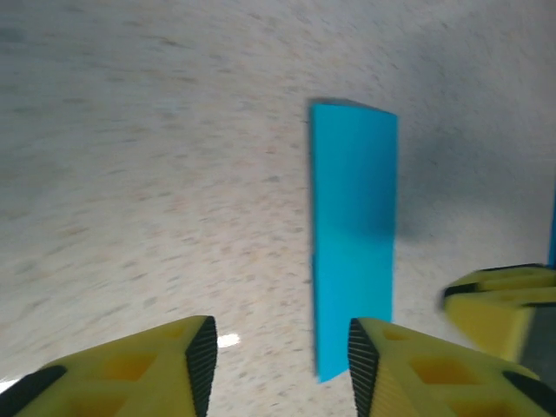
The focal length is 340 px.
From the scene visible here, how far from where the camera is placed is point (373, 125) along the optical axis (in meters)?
0.257

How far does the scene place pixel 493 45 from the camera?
377mm

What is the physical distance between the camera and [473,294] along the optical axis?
182 mm

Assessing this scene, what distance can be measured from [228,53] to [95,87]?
71 mm

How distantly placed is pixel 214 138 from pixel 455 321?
0.161 meters

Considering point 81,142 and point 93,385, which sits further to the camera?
point 81,142

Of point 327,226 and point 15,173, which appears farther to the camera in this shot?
point 327,226

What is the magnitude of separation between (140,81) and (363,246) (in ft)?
0.622

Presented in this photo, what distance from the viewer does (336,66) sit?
231 mm

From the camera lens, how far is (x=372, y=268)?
0.270 metres

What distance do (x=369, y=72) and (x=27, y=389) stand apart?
26.0 centimetres

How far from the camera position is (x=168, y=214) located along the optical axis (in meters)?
0.168

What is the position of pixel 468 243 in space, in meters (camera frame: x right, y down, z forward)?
(0.212, 0.040, 0.374)

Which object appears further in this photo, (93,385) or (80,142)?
(80,142)

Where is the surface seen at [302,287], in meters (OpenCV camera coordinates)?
(0.017, 0.053, 0.226)

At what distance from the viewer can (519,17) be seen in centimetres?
41.6

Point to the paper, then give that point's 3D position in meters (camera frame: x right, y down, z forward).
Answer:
(355, 234), at (0.059, 0.020, 0.255)

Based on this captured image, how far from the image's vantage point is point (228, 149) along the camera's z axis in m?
0.186
